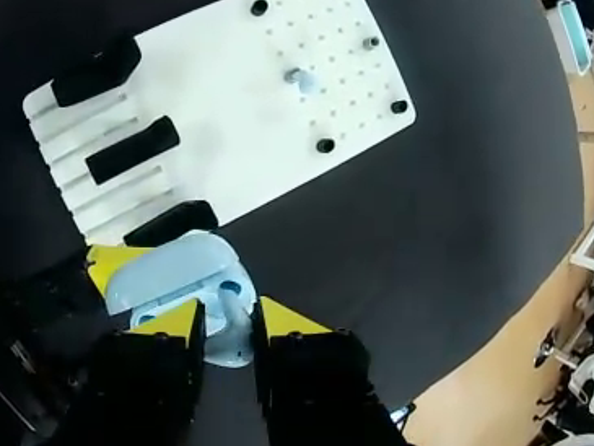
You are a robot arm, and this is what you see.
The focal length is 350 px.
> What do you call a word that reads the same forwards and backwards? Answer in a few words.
A palindrome
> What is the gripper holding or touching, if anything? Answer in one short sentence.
The gripper is at a small light blue piece in the open light blue case.
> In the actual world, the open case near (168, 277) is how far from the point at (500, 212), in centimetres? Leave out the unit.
39.7
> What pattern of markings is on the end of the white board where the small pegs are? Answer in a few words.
Rows of small grey dots
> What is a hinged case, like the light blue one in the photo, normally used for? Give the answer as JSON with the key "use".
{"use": "storing and protecting small items"}
